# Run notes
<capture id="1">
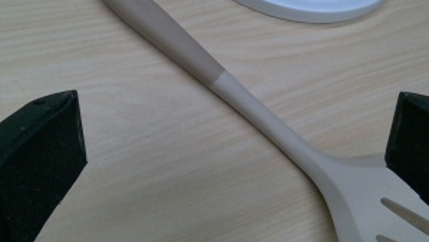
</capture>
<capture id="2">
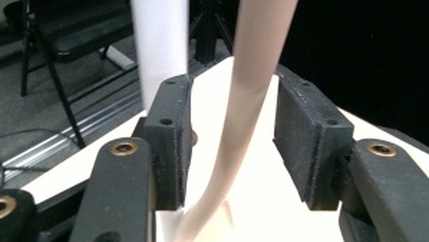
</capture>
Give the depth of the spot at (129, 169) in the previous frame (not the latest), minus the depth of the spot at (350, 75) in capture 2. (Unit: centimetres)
-117.0 cm

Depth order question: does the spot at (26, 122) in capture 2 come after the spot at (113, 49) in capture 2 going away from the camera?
Nope

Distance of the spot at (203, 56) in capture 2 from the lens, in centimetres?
About 169.2 cm

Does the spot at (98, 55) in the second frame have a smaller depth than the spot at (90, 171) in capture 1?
Nope

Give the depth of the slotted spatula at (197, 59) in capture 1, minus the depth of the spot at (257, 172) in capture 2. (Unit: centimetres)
-26.0 cm

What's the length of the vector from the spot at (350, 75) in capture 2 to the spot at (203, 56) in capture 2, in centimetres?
About 75.8 cm

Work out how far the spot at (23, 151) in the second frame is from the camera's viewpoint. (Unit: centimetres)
About 120.2 cm

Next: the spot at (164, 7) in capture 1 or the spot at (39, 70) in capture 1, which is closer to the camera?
The spot at (39, 70) in capture 1

